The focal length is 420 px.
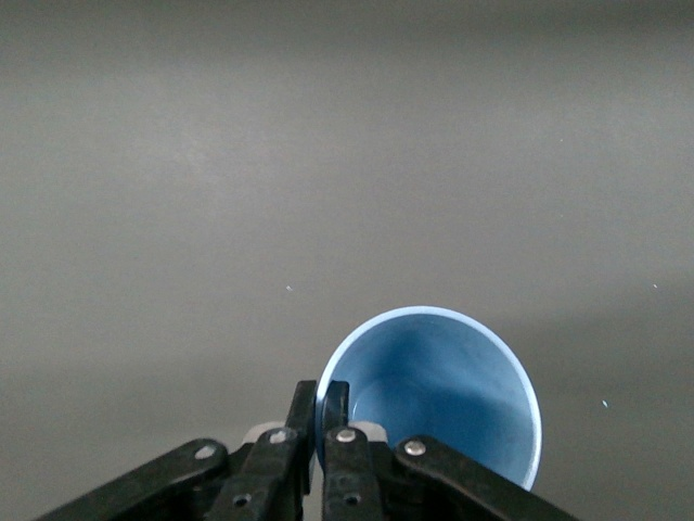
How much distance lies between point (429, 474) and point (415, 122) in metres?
0.45

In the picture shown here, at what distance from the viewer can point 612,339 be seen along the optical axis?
1.671 ft

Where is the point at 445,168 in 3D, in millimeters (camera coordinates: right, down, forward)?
(112, -114, 495)

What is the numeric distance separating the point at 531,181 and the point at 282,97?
0.31m

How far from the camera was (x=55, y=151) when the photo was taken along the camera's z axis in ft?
1.64

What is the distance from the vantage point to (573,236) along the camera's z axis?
0.50 metres

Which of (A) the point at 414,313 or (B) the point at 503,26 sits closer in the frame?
(A) the point at 414,313

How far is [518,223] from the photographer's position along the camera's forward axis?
49.9cm

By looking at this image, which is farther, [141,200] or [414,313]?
[141,200]

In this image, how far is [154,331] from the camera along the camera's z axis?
20.33 inches

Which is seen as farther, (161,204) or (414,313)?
(161,204)

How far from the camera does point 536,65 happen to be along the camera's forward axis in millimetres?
484

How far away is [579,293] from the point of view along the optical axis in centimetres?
50.5

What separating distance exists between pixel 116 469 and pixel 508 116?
0.65m

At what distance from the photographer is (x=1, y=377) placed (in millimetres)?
524

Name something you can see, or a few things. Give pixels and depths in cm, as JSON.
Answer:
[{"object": "cup", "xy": [434, 384], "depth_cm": 20.4}]

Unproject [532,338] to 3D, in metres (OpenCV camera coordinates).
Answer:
(0.223, 0.089, 0.510)

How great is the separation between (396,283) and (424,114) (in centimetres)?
20.2
